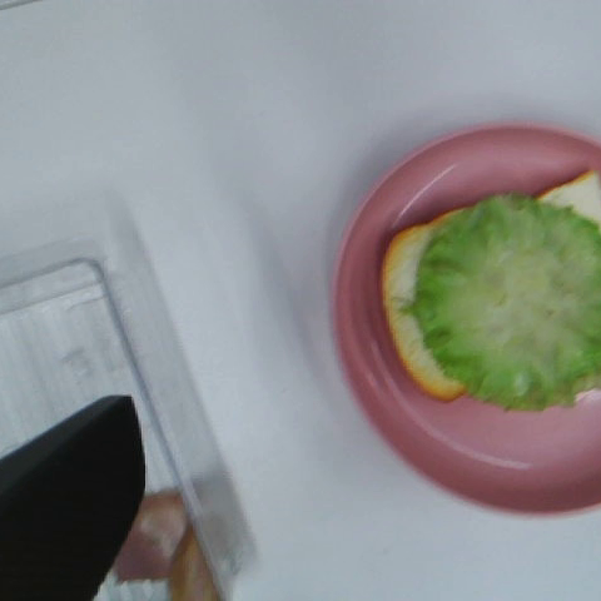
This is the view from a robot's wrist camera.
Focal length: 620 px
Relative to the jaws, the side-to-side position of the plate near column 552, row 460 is 9 cm right.
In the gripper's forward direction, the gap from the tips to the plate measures 18 cm.
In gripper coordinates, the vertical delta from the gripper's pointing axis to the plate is 14 cm down.
